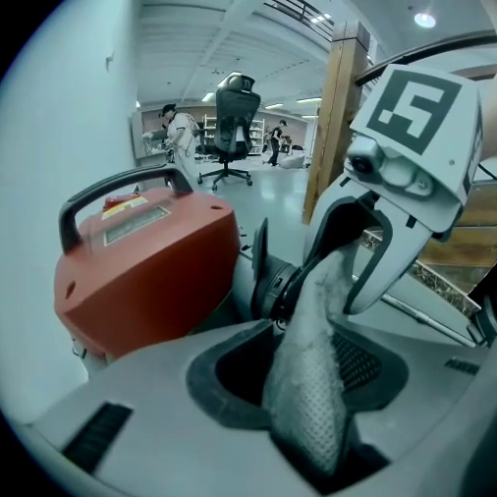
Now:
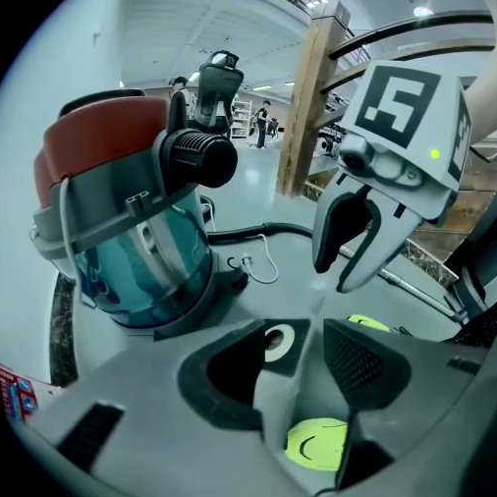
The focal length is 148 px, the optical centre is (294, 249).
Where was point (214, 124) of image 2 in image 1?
[235, 150]
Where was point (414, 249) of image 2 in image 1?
[441, 283]
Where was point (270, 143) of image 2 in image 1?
[285, 161]
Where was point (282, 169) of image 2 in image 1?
[309, 201]
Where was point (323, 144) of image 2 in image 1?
hidden
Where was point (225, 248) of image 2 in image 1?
hidden
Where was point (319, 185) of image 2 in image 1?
hidden
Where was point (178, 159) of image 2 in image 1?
moved
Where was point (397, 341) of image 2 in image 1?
on the gripper
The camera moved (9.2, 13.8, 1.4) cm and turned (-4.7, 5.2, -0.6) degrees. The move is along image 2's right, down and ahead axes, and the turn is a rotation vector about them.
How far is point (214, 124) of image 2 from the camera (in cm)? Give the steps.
In image 1: (235, 150)
Lens distortion: too large to triangulate
Estimated depth ≈ 112.0 cm
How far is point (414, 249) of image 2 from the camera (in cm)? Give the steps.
In image 1: (441, 283)
Lens distortion: too large to triangulate
Estimated depth ≈ 67.9 cm
